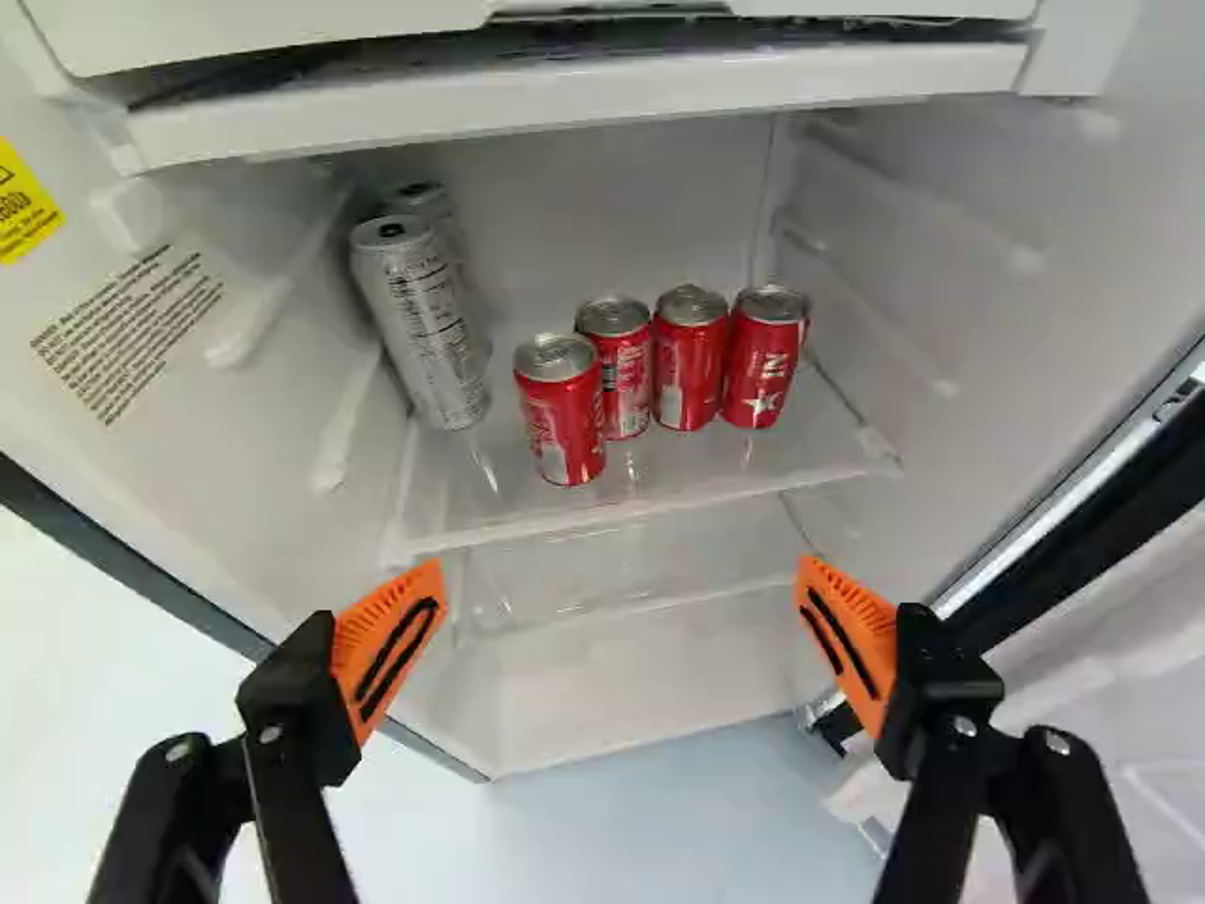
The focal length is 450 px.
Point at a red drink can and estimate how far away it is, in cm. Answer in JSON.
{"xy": [691, 315], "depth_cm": 31.8}
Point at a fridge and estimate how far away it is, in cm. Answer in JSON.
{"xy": [968, 174], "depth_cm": 25.4}
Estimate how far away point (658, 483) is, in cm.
36.4
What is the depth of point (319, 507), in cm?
24.7
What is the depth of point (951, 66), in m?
0.172
